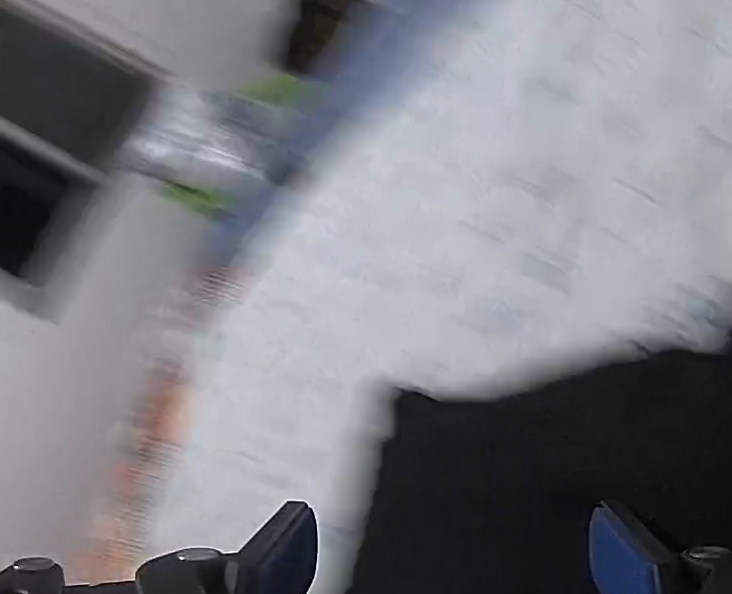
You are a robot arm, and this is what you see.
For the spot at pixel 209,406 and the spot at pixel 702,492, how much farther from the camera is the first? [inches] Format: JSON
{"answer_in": 27.3}
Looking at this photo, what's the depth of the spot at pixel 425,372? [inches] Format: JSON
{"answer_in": 14.0}
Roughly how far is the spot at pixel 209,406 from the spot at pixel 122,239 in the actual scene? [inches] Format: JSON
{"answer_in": 74.2}
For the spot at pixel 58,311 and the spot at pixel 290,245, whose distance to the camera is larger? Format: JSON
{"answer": "spot at pixel 58,311"}
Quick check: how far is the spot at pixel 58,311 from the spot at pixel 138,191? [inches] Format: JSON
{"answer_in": 21.1}
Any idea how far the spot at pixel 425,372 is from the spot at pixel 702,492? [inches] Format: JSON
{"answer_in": 8.6}
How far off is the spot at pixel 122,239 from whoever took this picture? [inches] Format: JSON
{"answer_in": 100.8}
